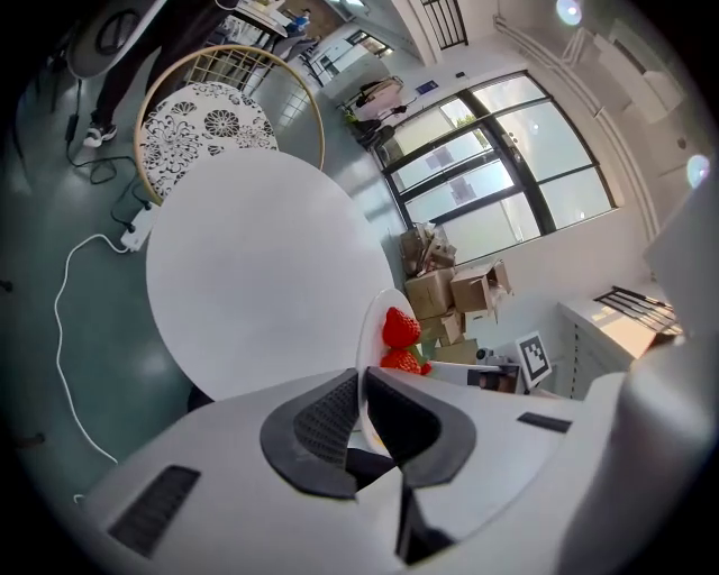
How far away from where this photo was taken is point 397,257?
102.49 inches

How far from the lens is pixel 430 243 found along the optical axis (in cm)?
247.8

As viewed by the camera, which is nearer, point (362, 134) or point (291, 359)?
point (291, 359)

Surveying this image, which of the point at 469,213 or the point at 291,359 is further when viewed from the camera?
the point at 469,213

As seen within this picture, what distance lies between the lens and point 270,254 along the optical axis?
0.685ft

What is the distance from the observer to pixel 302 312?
0.738ft

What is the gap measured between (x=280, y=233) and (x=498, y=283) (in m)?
2.584

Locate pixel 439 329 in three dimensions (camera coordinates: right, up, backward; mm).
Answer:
(1063, -583, -2171)

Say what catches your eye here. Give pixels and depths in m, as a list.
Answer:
- strawberries (401, 339): 0.141 m

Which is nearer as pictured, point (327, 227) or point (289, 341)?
point (289, 341)

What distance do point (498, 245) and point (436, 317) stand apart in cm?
198.6

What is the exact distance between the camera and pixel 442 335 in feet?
7.004

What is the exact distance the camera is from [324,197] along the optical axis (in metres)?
0.345

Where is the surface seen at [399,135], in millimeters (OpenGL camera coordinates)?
(848, 3458, -3059)

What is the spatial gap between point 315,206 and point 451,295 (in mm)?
2476

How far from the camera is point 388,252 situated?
242.7cm

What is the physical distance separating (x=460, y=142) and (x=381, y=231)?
2.665 metres

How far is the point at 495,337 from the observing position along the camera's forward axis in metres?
2.619
